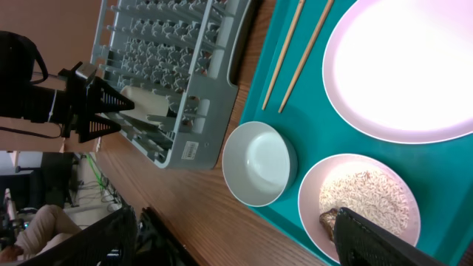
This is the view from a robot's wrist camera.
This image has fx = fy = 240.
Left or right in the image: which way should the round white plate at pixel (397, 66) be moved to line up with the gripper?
left

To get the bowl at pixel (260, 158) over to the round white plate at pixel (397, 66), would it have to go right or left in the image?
right

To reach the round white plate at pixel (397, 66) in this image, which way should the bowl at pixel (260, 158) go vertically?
up

